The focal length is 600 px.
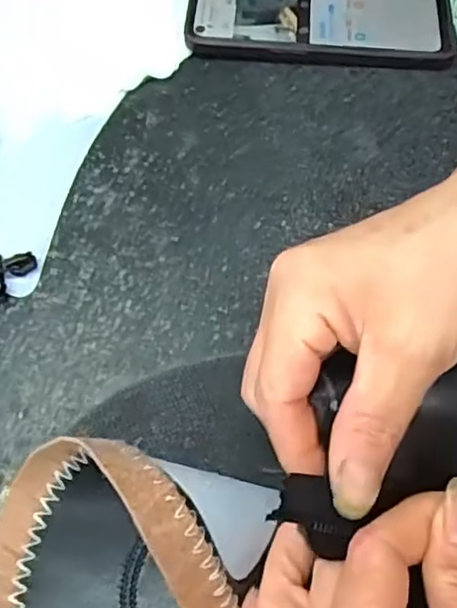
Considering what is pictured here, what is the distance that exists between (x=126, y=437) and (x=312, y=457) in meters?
0.088

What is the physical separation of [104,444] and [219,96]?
0.221 m

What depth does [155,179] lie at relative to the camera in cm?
31.9

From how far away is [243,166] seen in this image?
320mm

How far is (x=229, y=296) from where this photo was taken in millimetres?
287

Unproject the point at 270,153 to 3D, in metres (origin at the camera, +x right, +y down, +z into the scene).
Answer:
(0.024, -0.085, 0.325)

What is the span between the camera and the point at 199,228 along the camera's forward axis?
0.305m

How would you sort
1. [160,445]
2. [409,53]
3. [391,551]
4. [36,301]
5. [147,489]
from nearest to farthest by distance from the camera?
[391,551]
[147,489]
[160,445]
[36,301]
[409,53]

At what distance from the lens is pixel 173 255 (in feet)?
0.976

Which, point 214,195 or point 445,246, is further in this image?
point 214,195

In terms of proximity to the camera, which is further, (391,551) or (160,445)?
(160,445)

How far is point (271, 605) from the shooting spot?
0.196m

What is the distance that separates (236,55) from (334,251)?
217 mm

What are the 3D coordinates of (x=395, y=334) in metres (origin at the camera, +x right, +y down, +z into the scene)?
(0.051, 0.009, 0.177)

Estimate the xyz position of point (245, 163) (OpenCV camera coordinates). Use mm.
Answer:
(10, -78, 320)

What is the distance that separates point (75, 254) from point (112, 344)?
0.176ft

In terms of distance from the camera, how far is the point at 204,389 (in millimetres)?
253

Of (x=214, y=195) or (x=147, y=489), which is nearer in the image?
(x=147, y=489)

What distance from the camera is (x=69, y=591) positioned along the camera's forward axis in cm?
22.5

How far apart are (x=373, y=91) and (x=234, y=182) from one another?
0.352 ft

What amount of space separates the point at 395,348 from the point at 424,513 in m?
0.050

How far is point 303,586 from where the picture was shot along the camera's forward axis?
0.200 metres

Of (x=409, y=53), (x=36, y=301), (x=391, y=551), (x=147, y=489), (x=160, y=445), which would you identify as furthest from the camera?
(x=409, y=53)
